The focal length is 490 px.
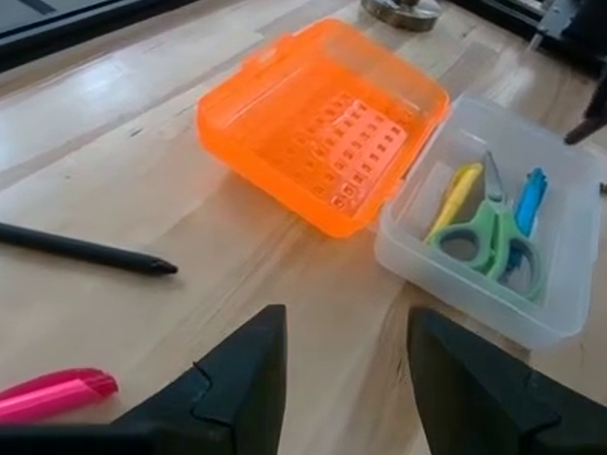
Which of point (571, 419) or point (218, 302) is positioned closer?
point (571, 419)

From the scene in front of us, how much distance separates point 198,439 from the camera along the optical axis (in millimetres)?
52

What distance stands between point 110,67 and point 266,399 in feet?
1.240

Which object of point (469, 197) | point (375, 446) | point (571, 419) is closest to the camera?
point (571, 419)

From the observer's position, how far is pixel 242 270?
0.948 feet

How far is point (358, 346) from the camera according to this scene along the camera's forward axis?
272 mm

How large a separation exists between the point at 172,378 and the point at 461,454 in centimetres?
18.5

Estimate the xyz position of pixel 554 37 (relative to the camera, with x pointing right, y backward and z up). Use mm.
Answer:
(329, -647, 249)

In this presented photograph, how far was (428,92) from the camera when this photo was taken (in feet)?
1.448

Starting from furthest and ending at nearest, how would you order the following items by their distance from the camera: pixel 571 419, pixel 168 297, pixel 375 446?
pixel 168 297, pixel 375 446, pixel 571 419

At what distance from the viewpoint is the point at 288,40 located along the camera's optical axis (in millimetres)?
403

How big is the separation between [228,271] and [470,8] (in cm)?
59.3

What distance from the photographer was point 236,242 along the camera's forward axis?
302 mm

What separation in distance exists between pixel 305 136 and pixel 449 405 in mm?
317

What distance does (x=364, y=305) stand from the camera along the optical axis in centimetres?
29.2

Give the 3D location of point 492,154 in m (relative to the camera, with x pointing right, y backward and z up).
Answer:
(0.167, -0.436, 0.064)

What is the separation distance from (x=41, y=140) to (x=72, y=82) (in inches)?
2.77

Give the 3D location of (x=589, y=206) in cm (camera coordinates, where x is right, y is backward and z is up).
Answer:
(21.4, -36.4, 1.6)

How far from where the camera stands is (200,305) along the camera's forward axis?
0.871 ft

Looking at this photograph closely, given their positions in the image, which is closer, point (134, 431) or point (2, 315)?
point (134, 431)

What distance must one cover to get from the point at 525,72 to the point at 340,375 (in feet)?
1.628

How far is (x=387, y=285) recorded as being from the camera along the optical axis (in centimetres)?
30.8

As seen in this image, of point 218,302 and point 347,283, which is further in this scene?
point 347,283
